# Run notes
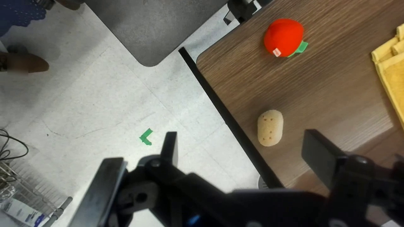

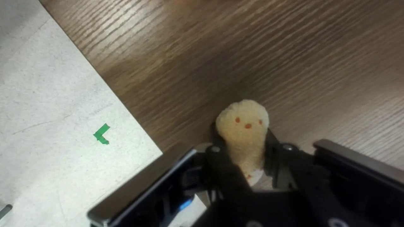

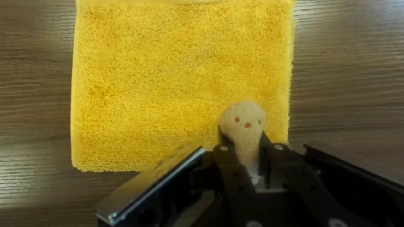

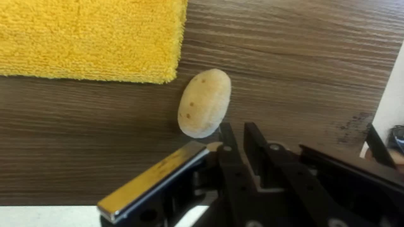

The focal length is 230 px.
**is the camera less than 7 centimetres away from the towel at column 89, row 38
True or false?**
False

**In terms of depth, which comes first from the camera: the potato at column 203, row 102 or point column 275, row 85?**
The potato at column 203, row 102

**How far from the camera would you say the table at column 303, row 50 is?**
22.0 centimetres

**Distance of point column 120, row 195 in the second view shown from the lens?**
9.1 centimetres

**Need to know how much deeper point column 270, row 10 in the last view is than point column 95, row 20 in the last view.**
3.4 centimetres

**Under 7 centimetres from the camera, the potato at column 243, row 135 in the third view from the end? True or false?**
False

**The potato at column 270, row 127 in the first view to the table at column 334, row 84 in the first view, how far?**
13.0 centimetres

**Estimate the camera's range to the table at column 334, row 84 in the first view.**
37.3 centimetres

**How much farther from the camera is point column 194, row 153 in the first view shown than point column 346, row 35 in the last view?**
94.0 centimetres

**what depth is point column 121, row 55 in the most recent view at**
17.7 centimetres

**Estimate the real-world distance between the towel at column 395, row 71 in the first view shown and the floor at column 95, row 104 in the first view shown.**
107.4 centimetres

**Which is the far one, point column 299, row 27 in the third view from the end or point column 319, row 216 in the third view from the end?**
Point column 299, row 27 in the third view from the end

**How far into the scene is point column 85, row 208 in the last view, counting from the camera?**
22.9 centimetres

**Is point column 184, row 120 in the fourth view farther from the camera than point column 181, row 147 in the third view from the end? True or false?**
True

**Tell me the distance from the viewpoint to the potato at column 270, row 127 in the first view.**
35.3 centimetres

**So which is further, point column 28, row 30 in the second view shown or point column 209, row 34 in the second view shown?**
Point column 28, row 30 in the second view shown

